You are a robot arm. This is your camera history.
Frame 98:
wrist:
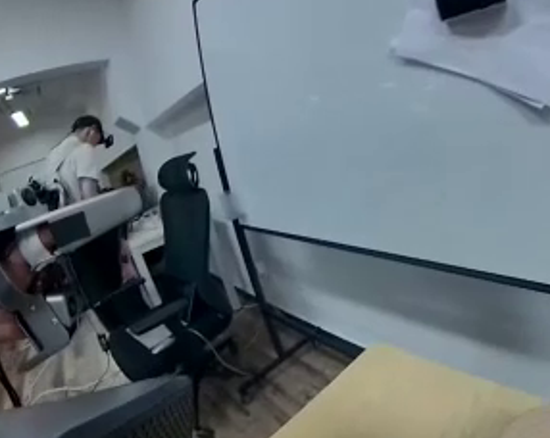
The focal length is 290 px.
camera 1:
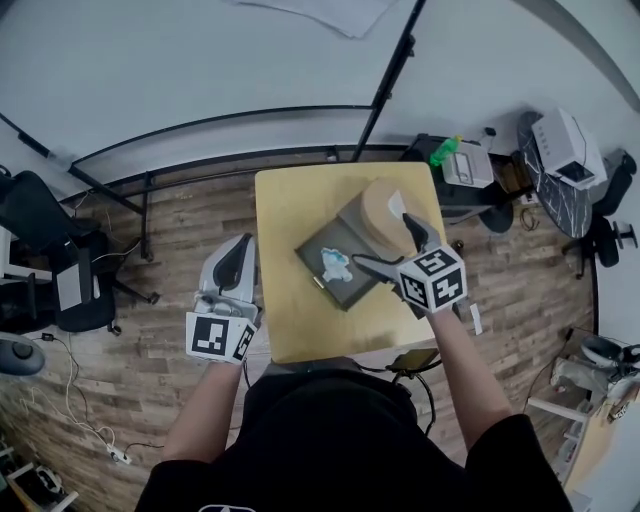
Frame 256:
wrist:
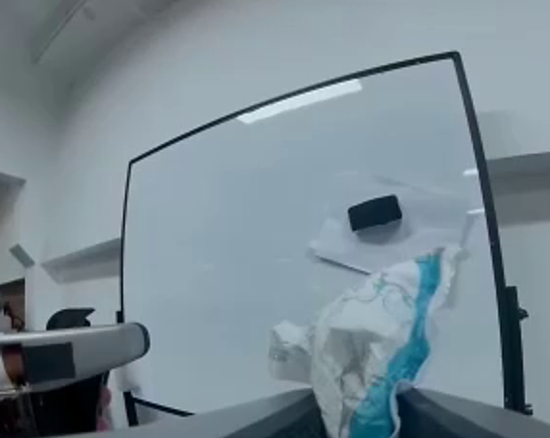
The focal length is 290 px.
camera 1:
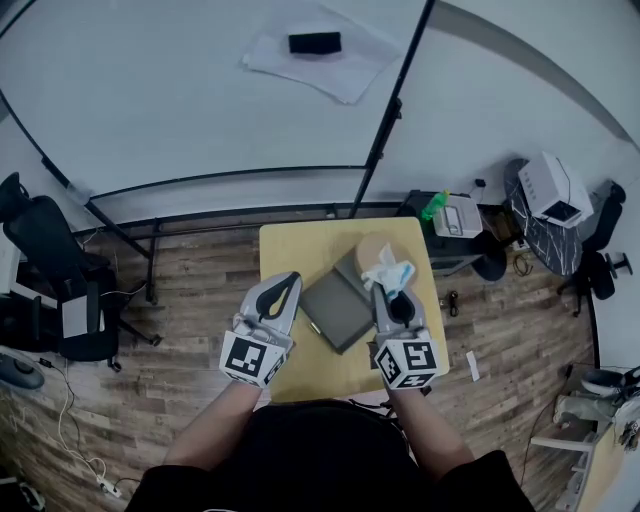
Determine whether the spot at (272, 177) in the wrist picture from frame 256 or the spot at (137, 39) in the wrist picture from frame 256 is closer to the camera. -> The spot at (272, 177) in the wrist picture from frame 256 is in front.
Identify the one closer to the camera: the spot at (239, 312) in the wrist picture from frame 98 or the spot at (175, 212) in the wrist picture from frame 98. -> The spot at (175, 212) in the wrist picture from frame 98 is in front.
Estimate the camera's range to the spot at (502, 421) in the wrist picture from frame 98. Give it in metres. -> About 0.27 m from the camera.
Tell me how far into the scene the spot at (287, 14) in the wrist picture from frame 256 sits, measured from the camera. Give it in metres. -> The camera is 1.21 m from the spot at (287, 14) in the wrist picture from frame 256.
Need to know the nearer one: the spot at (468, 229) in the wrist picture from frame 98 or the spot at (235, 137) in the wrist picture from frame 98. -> The closer one is the spot at (468, 229) in the wrist picture from frame 98.
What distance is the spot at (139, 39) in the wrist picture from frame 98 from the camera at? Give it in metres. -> The depth is 2.18 m.
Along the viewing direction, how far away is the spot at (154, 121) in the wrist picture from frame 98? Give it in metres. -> Approximately 2.36 m.
